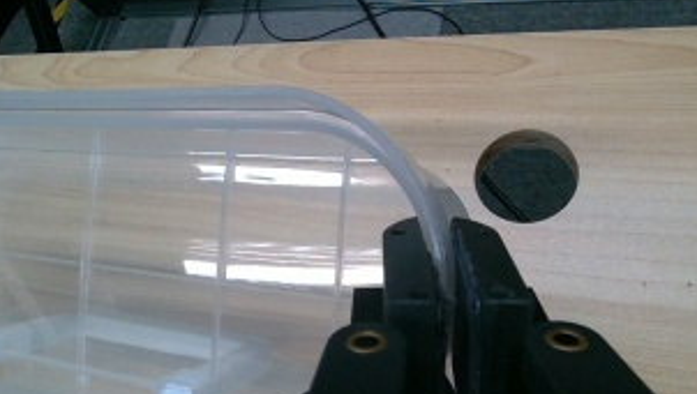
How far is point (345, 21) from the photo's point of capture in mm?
1212

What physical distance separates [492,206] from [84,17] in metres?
1.613

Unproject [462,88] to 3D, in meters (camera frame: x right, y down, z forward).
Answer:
(0.063, -0.059, 0.273)

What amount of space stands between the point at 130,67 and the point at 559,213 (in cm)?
30.6

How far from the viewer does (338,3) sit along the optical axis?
4.063 ft

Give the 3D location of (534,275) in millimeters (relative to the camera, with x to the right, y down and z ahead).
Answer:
(86, 36, 223)

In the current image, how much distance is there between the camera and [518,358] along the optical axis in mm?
72

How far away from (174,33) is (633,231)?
1.382 meters

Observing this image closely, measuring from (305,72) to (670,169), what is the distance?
20.9cm

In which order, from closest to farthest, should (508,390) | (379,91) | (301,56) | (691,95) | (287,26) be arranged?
(508,390) < (691,95) < (379,91) < (301,56) < (287,26)

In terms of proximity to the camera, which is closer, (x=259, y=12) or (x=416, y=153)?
(x=416, y=153)

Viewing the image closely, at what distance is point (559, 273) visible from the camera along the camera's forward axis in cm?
21.9

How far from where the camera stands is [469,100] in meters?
0.269

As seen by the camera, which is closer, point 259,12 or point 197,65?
point 197,65

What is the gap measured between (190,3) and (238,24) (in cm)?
18.2

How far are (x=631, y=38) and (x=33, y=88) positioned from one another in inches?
16.24

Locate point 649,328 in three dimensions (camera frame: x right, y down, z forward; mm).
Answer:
(127, 56, 198)

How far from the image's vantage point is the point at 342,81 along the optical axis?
30.2 centimetres

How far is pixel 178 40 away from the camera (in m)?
1.373

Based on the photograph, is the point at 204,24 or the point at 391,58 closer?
the point at 391,58

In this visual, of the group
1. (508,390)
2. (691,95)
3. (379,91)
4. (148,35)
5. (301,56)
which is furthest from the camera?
(148,35)

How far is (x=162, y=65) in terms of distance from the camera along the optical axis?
14.23 inches

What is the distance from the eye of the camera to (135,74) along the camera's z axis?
0.369 m
